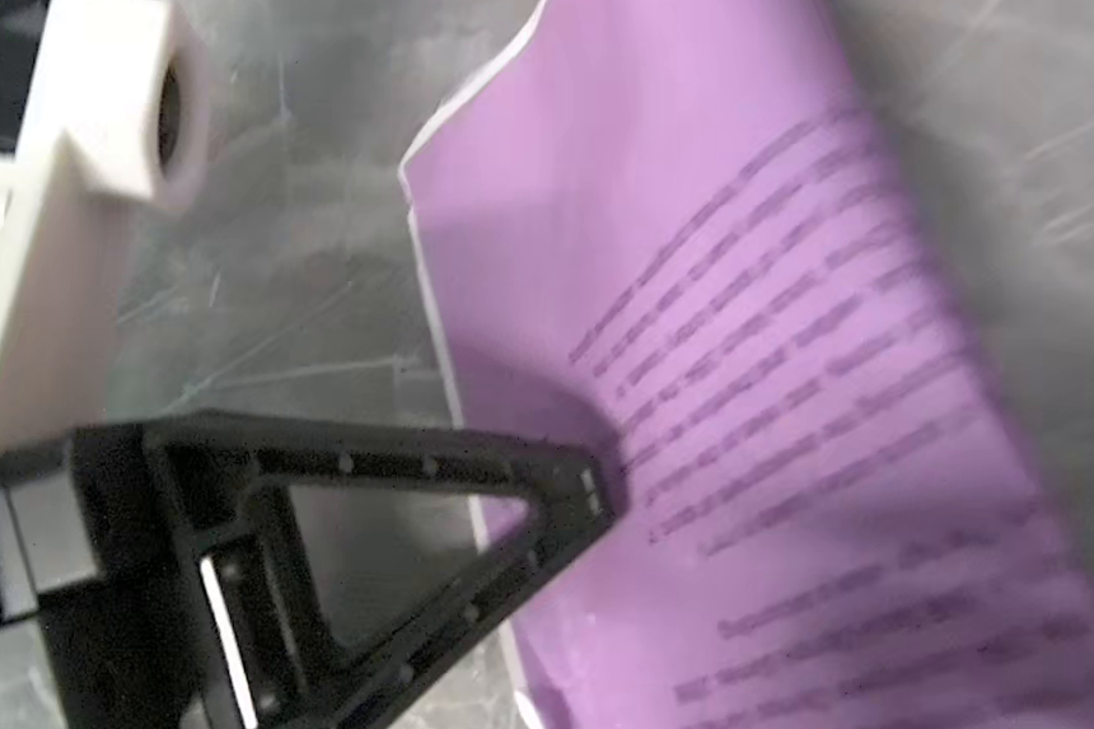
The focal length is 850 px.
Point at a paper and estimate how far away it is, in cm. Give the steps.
Location: (837, 494)
Edges: (537, 707), (1039, 480)
Span in the image = sqrt((1039 - 537)**2 + (707 - 480)**2) = 551 px
True span ~ 9.0 cm
Distance from the camera = focal length * true span / span in the image = 850 * 9.0 / 551 = 13.9 cm
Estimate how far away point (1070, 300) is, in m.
0.122
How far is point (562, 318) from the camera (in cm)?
17.4
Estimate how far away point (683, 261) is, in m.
0.148
